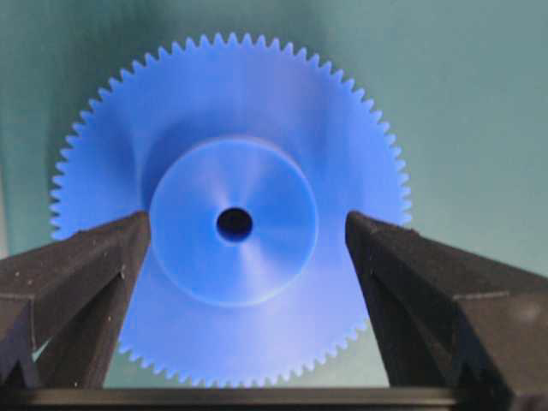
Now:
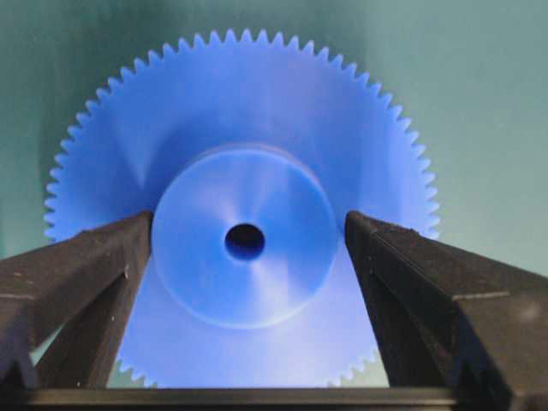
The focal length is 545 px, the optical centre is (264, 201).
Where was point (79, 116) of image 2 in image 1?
[83, 113]
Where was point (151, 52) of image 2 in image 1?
[147, 55]
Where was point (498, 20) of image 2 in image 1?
[456, 20]
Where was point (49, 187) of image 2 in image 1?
[55, 179]
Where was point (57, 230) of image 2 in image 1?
[63, 219]
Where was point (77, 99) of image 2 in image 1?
[81, 98]
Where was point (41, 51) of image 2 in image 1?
[48, 56]
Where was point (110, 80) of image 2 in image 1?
[111, 80]
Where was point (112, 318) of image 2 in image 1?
on the gripper
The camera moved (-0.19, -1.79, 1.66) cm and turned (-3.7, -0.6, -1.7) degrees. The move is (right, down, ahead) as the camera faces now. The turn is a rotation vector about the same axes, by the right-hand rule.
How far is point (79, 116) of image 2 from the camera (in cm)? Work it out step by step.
Same point in image 1: (83, 113)
Lens distortion: small
Corrected for the turn = (83, 113) rotated by (3.7, 0.6, 1.7) degrees = (90, 71)
Parallax in y = 71 - 116 = -45 px
Pixels from centre = 71 - 201 = -130 px
Depth = (focal length * move down - pixels from centre * move ahead) / parallax = (545 * (-1.79) - (-130) * 1.66) / (-45) = (-975.55 - (-215.8)) / (-45) = -759.75 / (-45) = 16.9 cm
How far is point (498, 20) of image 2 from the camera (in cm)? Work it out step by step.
Same point in image 1: (456, 20)
Lens distortion: small
Corrected for the turn = (456, 20) rotated by (3.7, 0.6, 1.7) degrees = (473, -15)
Parallax in y = -15 - 20 = -35 px
Pixels from centre = -15 - 201 = -216 px
Depth = (focal length * move down - pixels from centre * move ahead) / parallax = (545 * (-1.79) - (-216) * 1.66) / (-35) = (-975.55 - (-358.56)) / (-35) = -616.99 / (-35) = 17.6 cm
